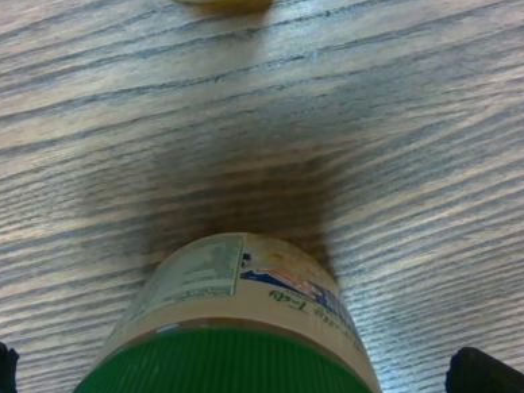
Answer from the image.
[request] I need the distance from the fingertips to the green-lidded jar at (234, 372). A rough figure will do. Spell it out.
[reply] three centimetres
